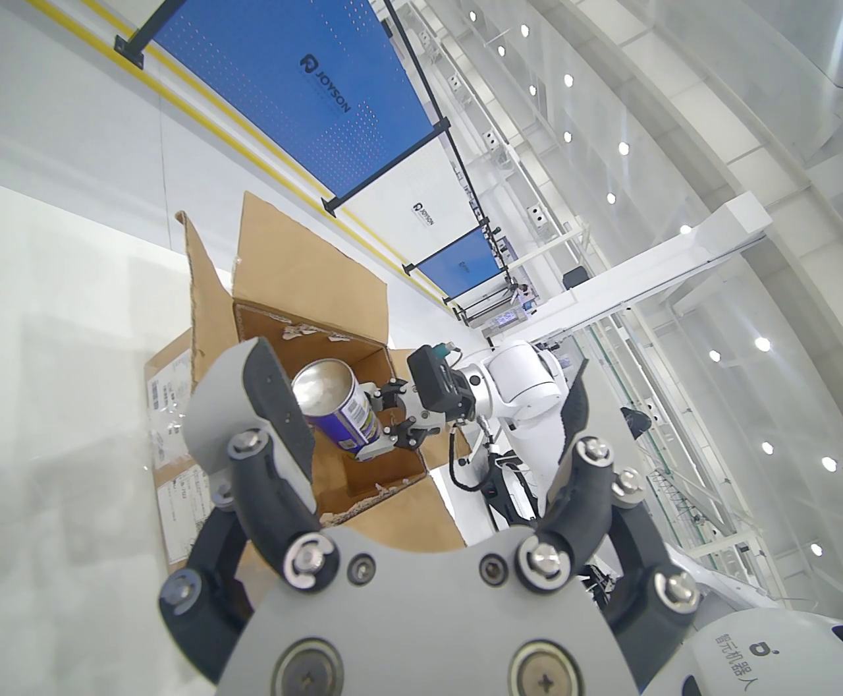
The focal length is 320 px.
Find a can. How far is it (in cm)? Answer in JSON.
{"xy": [350, 426], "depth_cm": 34.3}
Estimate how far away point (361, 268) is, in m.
0.524
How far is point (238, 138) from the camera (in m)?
1.791
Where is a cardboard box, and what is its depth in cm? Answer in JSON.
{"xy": [299, 293], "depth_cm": 38.7}
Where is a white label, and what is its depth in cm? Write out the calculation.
Location: (168, 390)
Edge pixels: (168, 364), (168, 463)
Apparent size = 463 - 364 = 99 px
True size ~ 10.4 cm
Distance = focal length * true size / apparent size = 320 * 10.4 / 99 = 33.6 cm
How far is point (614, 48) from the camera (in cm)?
553.9
